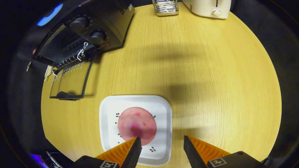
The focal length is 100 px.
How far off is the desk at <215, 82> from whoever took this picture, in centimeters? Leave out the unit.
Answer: 16.7
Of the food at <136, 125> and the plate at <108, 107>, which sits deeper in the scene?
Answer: plate
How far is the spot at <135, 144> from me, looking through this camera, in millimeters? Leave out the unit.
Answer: 115
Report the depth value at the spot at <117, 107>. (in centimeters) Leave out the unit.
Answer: 20.9
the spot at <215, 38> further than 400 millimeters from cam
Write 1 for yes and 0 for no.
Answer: 0
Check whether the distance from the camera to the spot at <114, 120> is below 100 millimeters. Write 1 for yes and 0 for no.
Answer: 0
